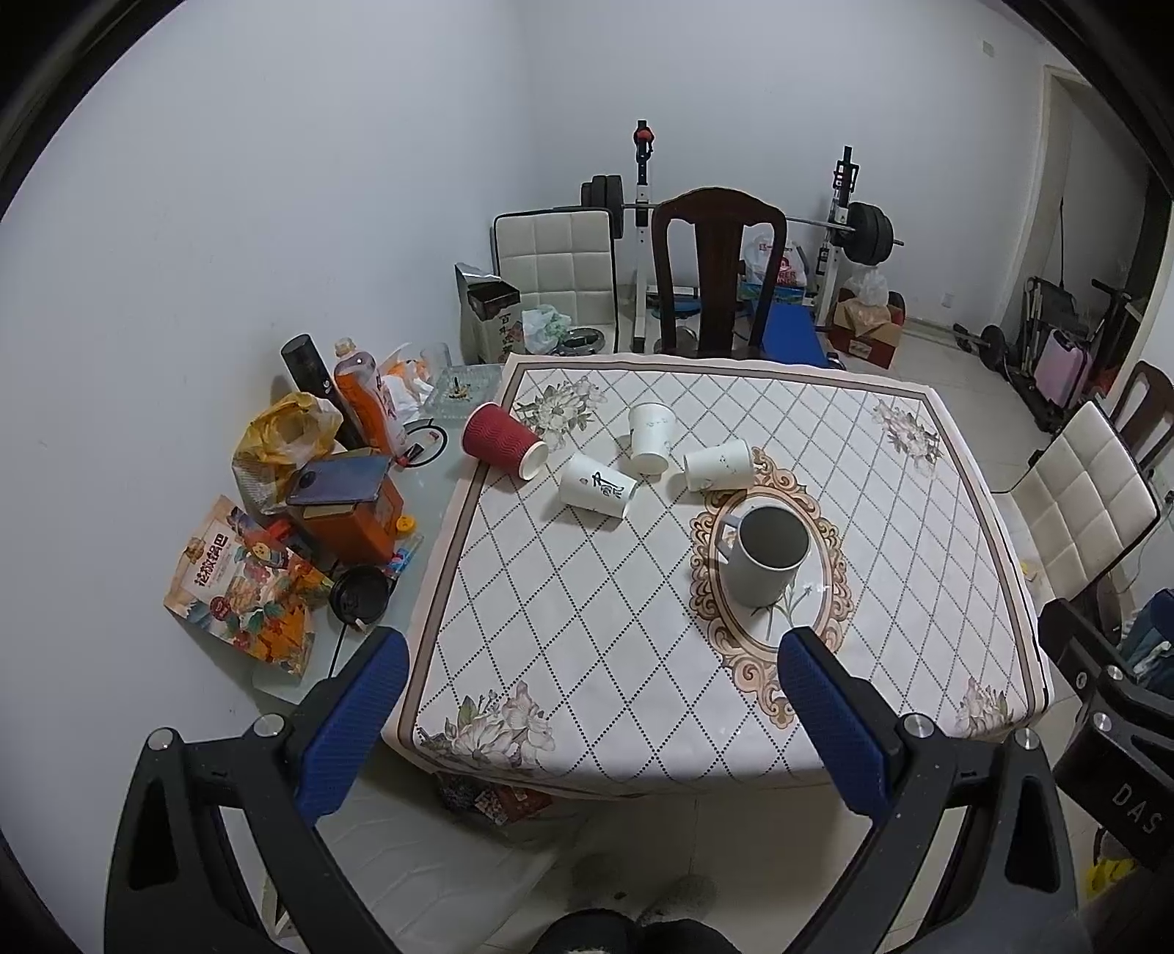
[request] If you're looking at the white cup seen at (588, 485) in the image and want to look at the bottle seen at (356, 376) next, which way do you shift your gaze, right or left?
[reply] Left
[request] As a diptych made by cutting this image in two, which panel shows the bottle seen at (356, 376), right or left?
[reply] Left
